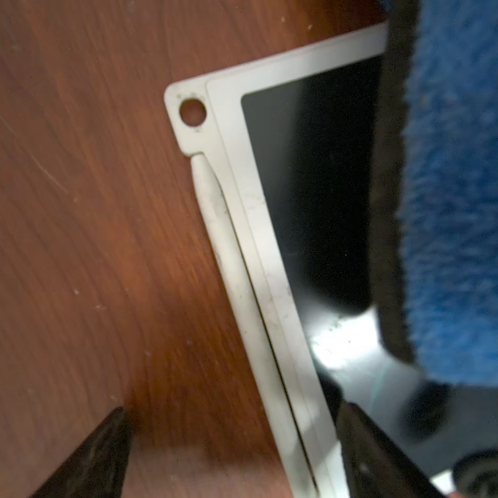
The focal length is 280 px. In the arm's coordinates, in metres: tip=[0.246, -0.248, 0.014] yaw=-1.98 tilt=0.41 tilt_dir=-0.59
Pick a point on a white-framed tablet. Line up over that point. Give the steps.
White-framed tablet: pixel (216, 146)
Going straight down, the gripper lands at: (236, 407)
Offset right in the image: about -0.006 m
Offset up in the image: about 0.085 m
Image right, in the arm's axes = (cos(yaw), sin(yaw)) = (cos(-1.98), sin(-1.98)) = (-0.398, -0.917)
Image up, in the arm's axes = (-sin(yaw), cos(yaw)) = (0.917, -0.398)
Move = offset right * image right + offset up * image up = -0.006 * (-0.398, -0.917) + 0.085 * (0.917, -0.398) = (0.080, -0.028) m
New position = tip + move = (0.246, -0.248) + (0.080, -0.028) = (0.326, -0.276) m
Length of the move = sqrt(0.080^2 + (-0.028)^2) = 0.085 m
Lined up before moving (within 0.02 m)? 0.085 >= 0.02, so no
